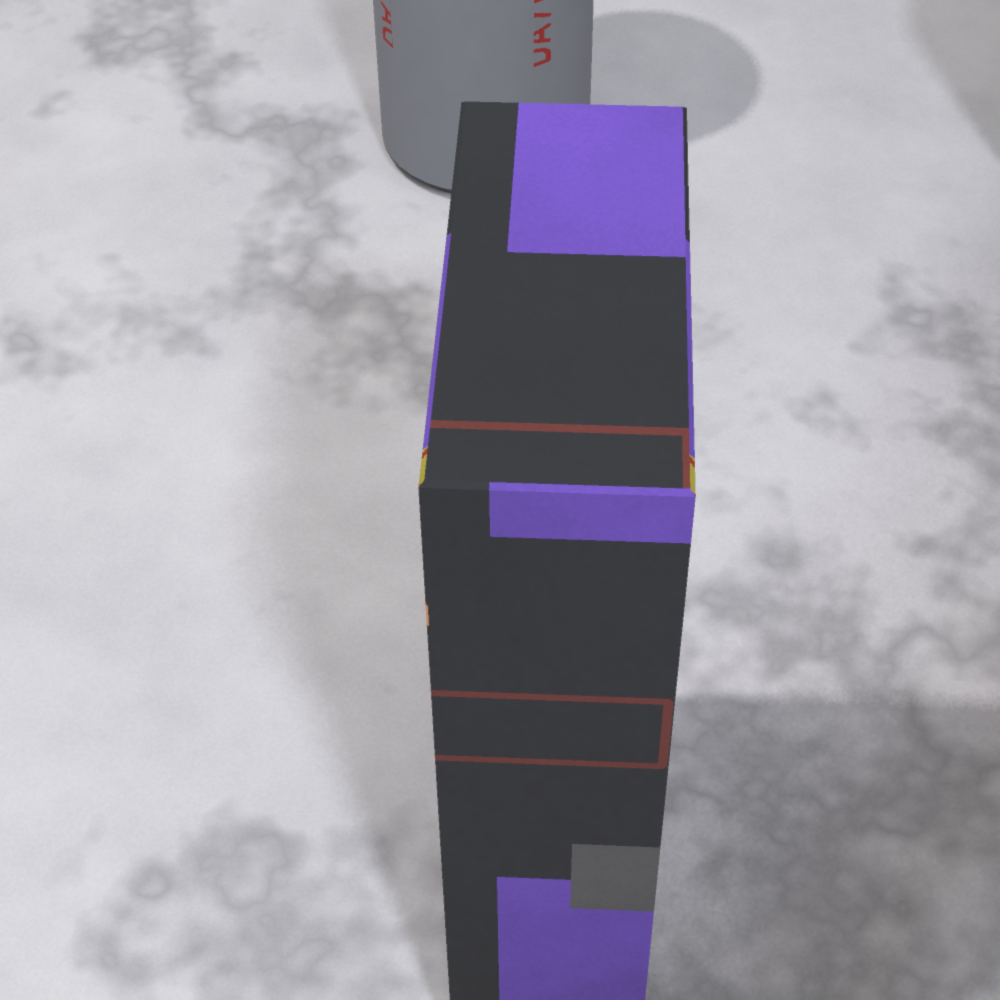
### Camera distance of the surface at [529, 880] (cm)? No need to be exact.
34

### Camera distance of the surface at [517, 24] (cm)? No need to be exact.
53

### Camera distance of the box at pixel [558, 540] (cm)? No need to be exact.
27

